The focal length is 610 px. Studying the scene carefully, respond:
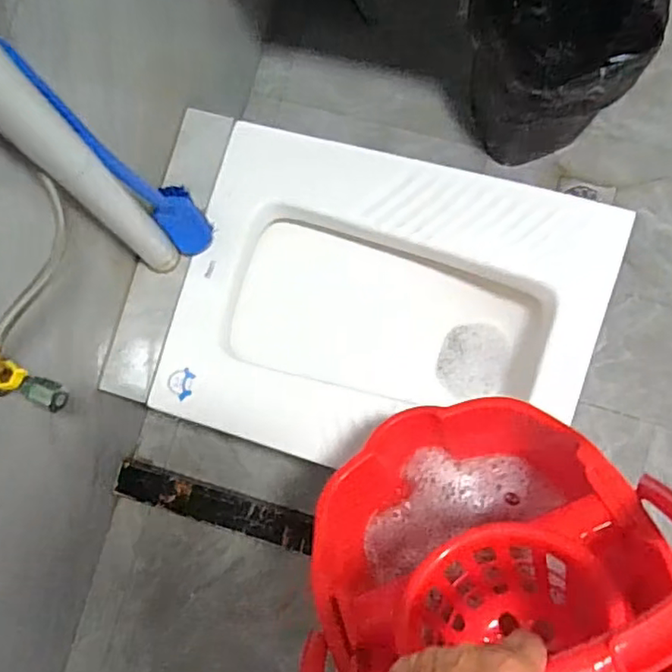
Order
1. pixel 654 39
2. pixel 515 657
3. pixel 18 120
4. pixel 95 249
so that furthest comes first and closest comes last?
pixel 654 39
pixel 95 249
pixel 18 120
pixel 515 657

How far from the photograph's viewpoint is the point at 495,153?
1221 millimetres

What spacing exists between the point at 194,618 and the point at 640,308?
96.6cm

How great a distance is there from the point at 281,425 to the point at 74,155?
434 mm

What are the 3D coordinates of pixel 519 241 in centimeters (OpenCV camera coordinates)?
(25.6, -12.3, 89.8)

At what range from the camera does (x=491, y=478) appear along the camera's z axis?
67.9 cm

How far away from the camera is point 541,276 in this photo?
2.893 ft

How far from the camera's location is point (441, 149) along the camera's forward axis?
3.829 feet

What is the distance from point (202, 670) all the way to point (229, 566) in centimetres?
19.7

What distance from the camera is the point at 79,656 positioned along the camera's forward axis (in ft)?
3.308

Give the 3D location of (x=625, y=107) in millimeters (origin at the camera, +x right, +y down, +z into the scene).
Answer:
(539, -412, 1240)

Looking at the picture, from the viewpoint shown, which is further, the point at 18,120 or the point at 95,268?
the point at 95,268

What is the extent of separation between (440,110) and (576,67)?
10.50 inches

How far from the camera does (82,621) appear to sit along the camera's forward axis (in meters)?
1.014

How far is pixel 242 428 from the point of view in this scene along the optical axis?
0.887 meters

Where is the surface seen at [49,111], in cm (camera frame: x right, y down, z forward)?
(-26.8, -20.2, 58.9)

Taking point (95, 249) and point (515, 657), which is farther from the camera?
point (95, 249)

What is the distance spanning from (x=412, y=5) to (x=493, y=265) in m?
0.582

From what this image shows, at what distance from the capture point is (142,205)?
0.826 meters

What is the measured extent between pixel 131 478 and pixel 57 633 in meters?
0.293

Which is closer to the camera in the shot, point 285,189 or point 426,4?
point 285,189

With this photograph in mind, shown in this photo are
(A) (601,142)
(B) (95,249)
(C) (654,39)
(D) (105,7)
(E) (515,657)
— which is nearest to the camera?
(E) (515,657)

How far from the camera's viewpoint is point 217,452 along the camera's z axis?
108.6 cm
